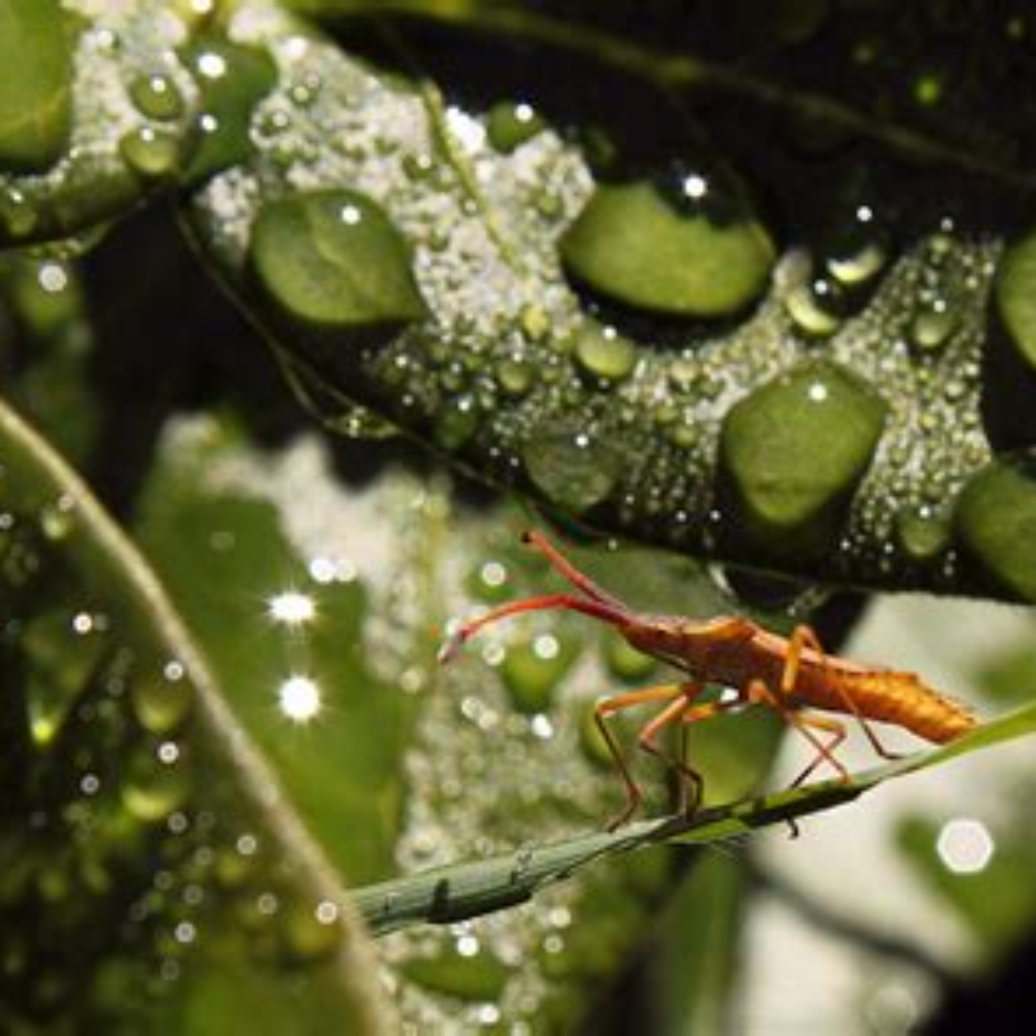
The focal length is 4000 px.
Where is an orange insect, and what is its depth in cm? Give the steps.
Location: (740, 673)
Opposite edges: (467, 624), (971, 729)
Apparent size = √((971 - 467)² + (729 - 624)²) = 515 px
True size ≈ 1.1 cm
Distance from the camera = focal length · true size / apparent size = 4000 · 1.1 / 515 = 8.5 cm
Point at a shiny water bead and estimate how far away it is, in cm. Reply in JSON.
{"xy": [670, 246], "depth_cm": 9.1}
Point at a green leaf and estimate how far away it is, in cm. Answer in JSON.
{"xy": [740, 813], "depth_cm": 8.3}
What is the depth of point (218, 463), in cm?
9.6
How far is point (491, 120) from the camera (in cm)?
9.2
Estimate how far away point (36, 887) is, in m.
0.079
